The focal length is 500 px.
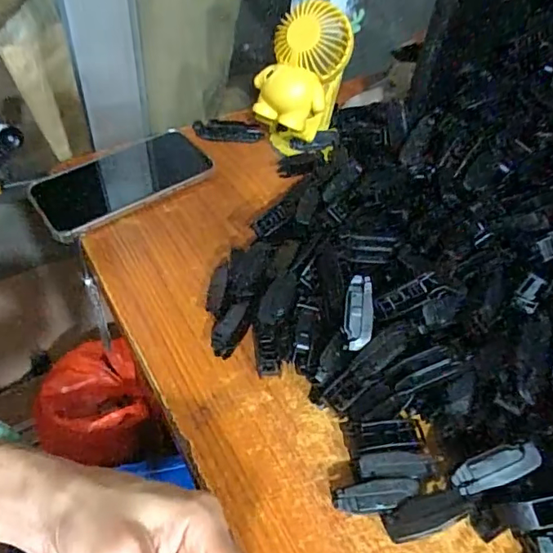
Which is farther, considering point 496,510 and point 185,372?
point 185,372

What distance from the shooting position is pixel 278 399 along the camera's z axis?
348mm

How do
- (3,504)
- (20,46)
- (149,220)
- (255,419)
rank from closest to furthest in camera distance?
1. (3,504)
2. (255,419)
3. (149,220)
4. (20,46)

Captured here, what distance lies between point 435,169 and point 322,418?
0.711 ft

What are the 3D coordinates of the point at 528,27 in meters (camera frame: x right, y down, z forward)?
(0.225, -0.225, 0.466)

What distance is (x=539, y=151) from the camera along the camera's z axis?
1.404ft

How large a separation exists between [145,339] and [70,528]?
169mm

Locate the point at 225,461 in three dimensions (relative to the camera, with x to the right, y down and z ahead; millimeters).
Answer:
(-33, 116, 316)

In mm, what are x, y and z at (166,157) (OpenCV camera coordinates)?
(-118, -127, 516)

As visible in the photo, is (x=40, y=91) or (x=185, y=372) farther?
(x=40, y=91)

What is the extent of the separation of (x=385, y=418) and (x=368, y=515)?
0.189ft

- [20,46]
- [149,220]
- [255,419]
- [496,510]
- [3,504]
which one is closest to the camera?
[3,504]

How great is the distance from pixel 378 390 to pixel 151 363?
15.8 centimetres

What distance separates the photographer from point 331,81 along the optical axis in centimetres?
45.8

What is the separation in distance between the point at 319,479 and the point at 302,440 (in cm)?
2.6

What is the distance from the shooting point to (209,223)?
1.476 ft

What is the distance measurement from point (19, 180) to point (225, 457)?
1.058 metres

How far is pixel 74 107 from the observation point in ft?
2.186

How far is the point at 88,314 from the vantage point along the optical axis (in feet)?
3.389

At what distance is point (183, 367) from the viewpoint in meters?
0.355

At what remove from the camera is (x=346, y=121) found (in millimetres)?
541

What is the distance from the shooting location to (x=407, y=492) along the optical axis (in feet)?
0.987
